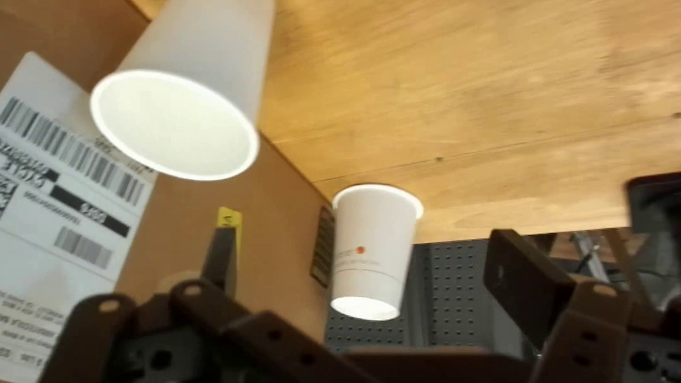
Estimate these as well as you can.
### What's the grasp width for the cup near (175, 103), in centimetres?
7.3 centimetres

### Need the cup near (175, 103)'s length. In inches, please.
4.9 inches

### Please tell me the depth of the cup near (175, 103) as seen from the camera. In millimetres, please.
276 millimetres

